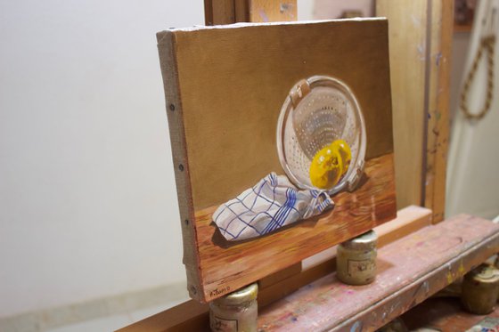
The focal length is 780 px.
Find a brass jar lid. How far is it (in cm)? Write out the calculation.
Location: (240, 295)
Edge pixels: (216, 303), (257, 289)
Size in the image = √((257 - 216)² + (303 - 289)²) = 43 px
Actual size ≈ 5.2 cm
Depth = focal length · actual size / size in the image = 780 · 5.2 / 43 = 94.3 cm
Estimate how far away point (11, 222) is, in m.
1.399
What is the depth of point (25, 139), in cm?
137.0
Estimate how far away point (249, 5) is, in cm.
94.9
